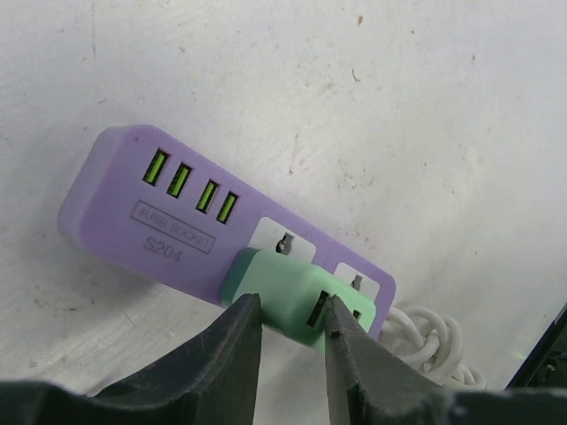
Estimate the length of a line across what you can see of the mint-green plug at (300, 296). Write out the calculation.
True size ≈ 2.5 cm
Endpoints: (282, 333), (316, 266)
Size in pixels = √((316 - 282)² + (333 - 266)²) = 75 px
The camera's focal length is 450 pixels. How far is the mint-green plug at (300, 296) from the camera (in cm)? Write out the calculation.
Depth = focal length · true size / size in pixels = 450 · 2.5 / 75 = 15.0 cm
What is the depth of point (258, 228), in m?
0.182
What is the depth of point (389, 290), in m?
0.238
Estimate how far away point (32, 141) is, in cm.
15.5
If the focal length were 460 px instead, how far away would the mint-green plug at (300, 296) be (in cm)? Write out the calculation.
Depth = focal length · true size / size in pixels = 460 · 2.5 / 75 = 15.3 cm
